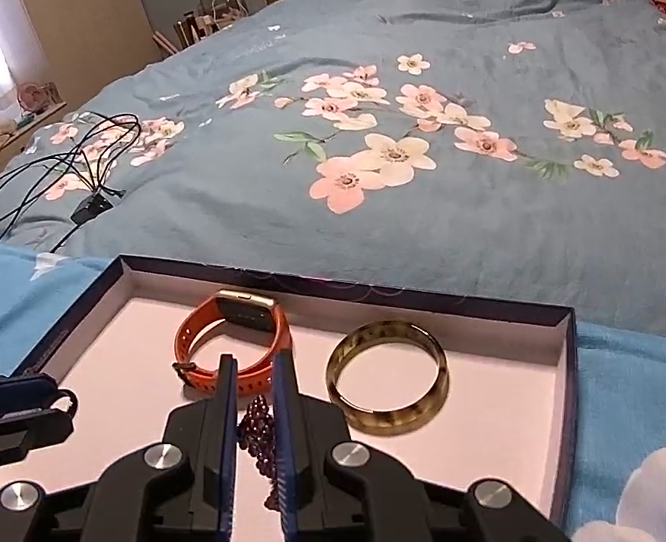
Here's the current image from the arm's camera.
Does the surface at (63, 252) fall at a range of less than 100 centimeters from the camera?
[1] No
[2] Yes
[2]
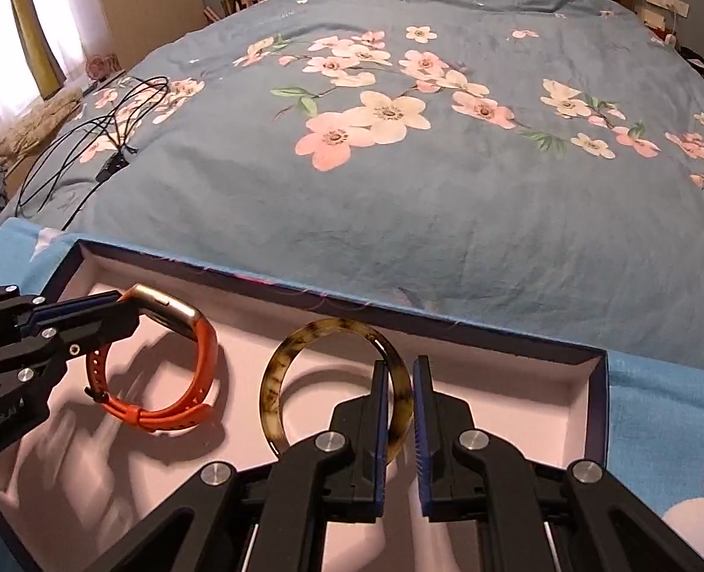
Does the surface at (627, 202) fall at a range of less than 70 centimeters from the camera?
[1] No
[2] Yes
[2]
